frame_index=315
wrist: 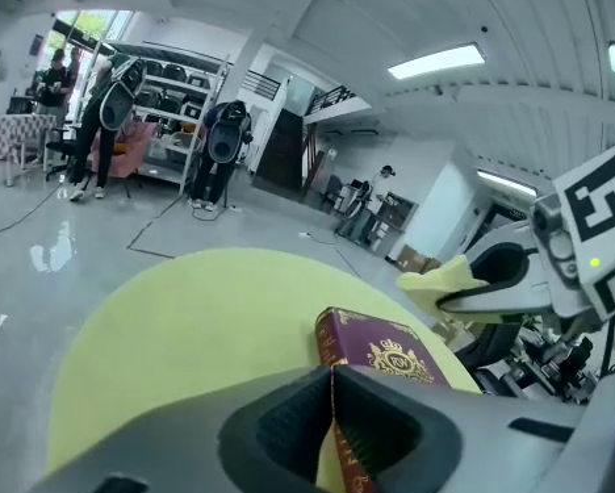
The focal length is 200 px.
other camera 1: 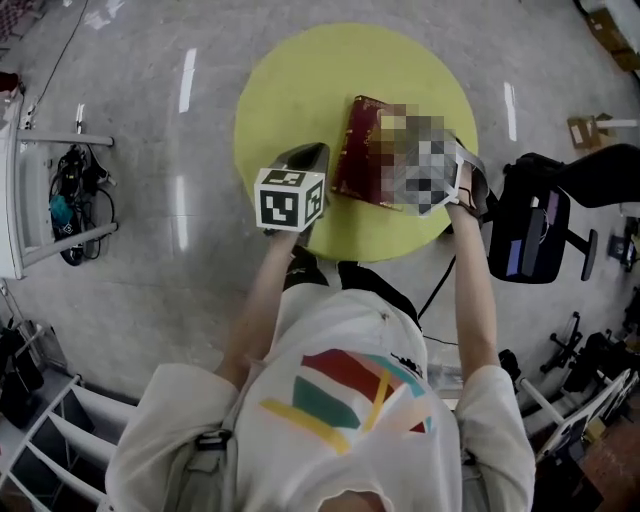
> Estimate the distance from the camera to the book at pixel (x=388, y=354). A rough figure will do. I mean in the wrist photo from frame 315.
0.2m
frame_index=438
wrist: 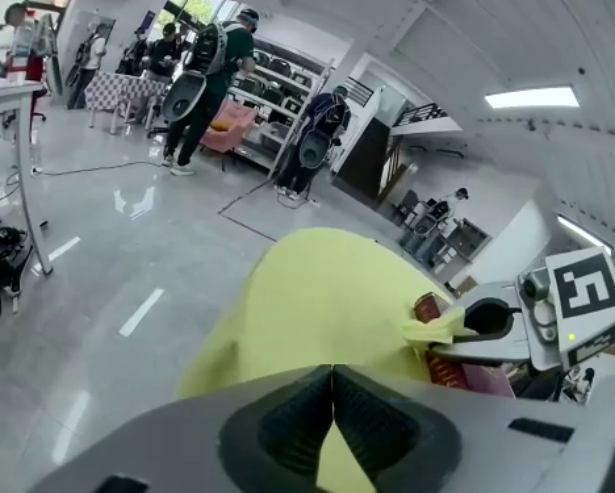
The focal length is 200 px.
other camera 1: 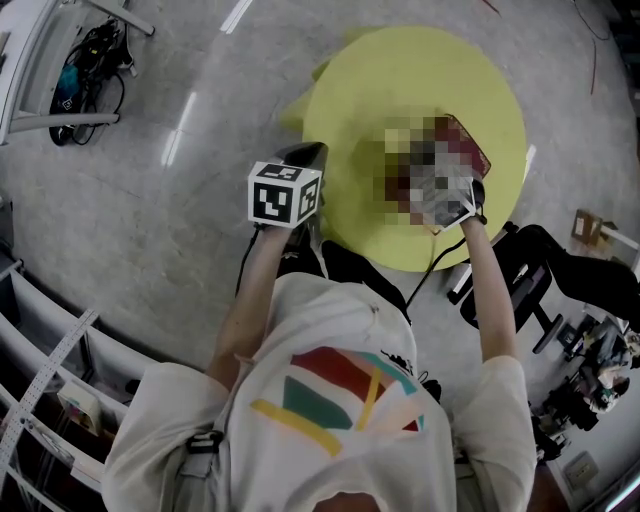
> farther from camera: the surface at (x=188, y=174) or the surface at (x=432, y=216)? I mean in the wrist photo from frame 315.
The surface at (x=432, y=216)
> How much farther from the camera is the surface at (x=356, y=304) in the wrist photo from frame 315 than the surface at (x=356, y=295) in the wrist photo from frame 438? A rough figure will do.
0.1m
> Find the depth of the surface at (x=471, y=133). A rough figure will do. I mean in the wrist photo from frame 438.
2.6m
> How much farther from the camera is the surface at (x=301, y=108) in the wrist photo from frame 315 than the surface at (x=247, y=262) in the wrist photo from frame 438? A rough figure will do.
3.5m
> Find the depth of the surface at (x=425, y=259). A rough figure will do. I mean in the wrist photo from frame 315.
3.3m
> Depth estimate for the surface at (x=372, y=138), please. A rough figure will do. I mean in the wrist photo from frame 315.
4.5m
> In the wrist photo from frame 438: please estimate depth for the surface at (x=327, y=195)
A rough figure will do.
3.7m
